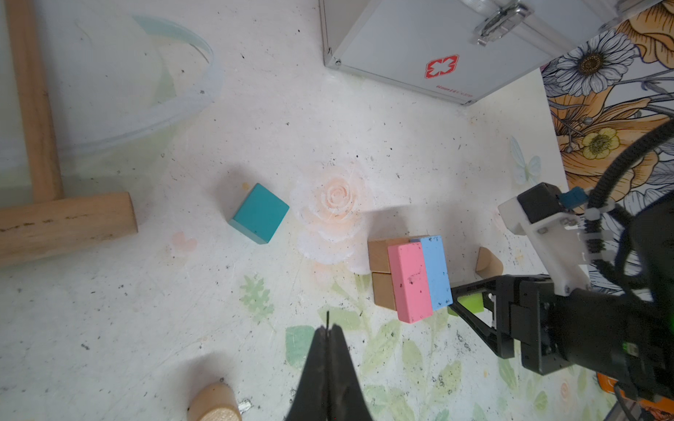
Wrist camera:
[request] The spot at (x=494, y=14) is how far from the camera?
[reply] 21.5cm or so.
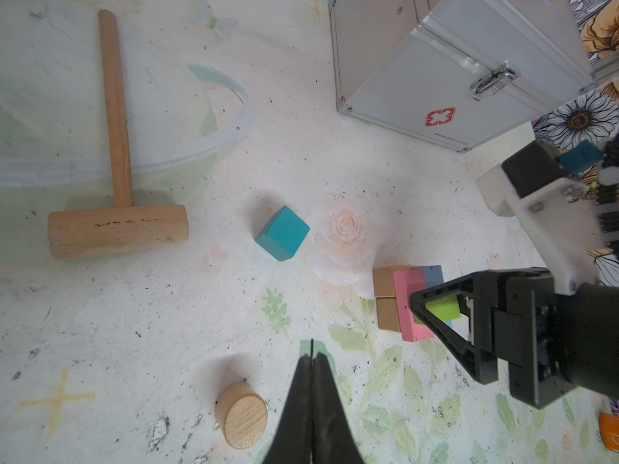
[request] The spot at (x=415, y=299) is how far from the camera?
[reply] 23.1cm or so.
